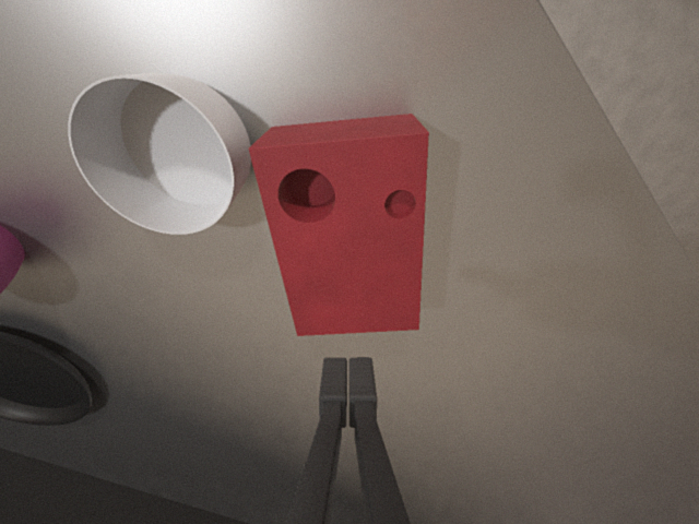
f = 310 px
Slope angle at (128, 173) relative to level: 86 deg
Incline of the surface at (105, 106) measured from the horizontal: 88 deg
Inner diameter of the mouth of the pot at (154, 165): 108 mm
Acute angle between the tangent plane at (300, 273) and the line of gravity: 90 deg
